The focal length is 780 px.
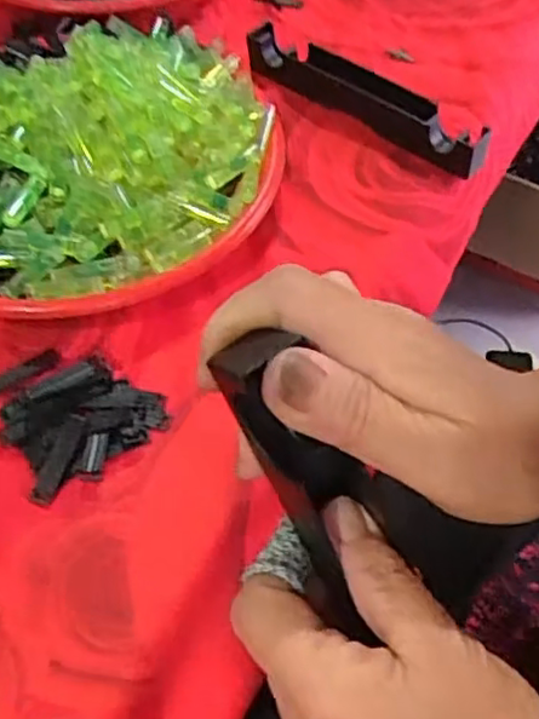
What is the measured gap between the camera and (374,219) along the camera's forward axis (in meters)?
0.490

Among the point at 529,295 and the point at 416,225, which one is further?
the point at 529,295

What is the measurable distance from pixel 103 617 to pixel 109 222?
218 mm

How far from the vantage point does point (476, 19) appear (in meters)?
0.624

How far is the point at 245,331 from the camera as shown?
0.247 metres

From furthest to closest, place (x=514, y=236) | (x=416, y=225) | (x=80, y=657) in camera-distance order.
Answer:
1. (x=514, y=236)
2. (x=416, y=225)
3. (x=80, y=657)

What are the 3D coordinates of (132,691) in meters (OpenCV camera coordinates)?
(-0.059, 0.144, 0.342)

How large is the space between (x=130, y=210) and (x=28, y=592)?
0.712 feet

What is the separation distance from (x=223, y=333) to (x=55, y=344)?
0.740 ft

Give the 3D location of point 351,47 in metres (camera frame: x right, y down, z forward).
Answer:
(0.064, -0.241, 0.601)

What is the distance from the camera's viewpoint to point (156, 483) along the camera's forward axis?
0.392 metres

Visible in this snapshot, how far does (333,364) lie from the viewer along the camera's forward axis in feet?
0.758

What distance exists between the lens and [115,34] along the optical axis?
0.535 meters

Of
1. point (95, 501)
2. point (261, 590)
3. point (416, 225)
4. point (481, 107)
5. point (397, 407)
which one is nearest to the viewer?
point (397, 407)

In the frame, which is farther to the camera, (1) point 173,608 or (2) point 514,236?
(2) point 514,236

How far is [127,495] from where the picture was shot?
38.9cm

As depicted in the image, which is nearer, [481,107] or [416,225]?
[416,225]

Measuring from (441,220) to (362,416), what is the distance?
1.048 feet

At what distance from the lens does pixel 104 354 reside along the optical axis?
440 millimetres

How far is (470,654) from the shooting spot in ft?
0.756

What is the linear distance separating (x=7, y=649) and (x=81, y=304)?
0.578 feet

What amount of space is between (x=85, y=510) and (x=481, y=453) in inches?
8.77

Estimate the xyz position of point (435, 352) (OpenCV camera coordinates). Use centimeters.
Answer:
(5.1, -0.2, 23.3)
